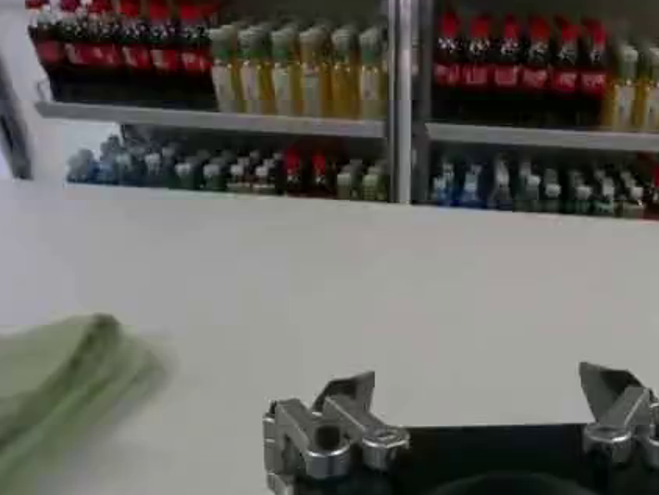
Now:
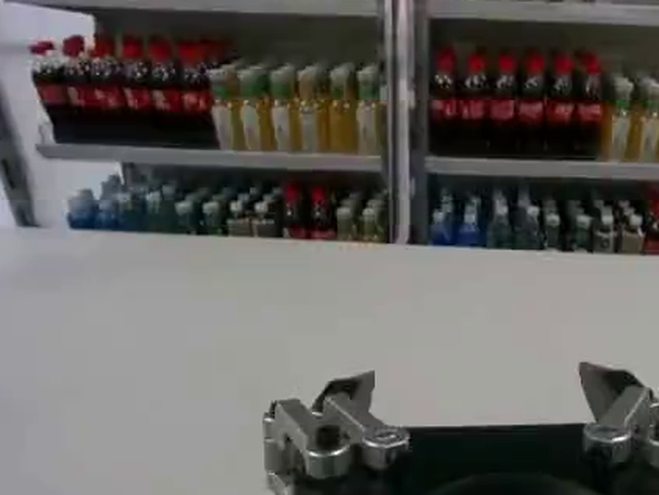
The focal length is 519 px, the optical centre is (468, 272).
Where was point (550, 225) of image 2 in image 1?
[550, 195]
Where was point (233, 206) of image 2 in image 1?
[233, 170]
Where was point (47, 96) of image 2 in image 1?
[45, 52]
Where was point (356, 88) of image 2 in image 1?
[358, 51]
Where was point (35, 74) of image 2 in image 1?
[31, 29]
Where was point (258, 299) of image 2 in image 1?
[261, 255]
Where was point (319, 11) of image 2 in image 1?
out of view
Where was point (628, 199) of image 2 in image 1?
[629, 170]
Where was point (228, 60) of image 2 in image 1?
[228, 19]
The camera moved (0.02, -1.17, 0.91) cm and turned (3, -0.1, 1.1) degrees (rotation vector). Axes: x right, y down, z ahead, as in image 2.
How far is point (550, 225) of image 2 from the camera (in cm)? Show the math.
In image 1: (550, 195)
Lens distortion: small
Without the rotation = (550, 195) rotated by (-3, 0.1, -1.1) degrees = (549, 221)
Shift in y = 221 − 225 = -4 px, too small to triangulate
Estimated depth ≈ 134.6 cm
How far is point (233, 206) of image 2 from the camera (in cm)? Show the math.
In image 1: (233, 170)
Lens distortion: small
Without the rotation = (233, 170) rotated by (-3, 0.1, -1.1) degrees = (234, 202)
Shift in y = 202 − 206 = -4 px, too small to triangulate
Estimated depth ≈ 136.0 cm
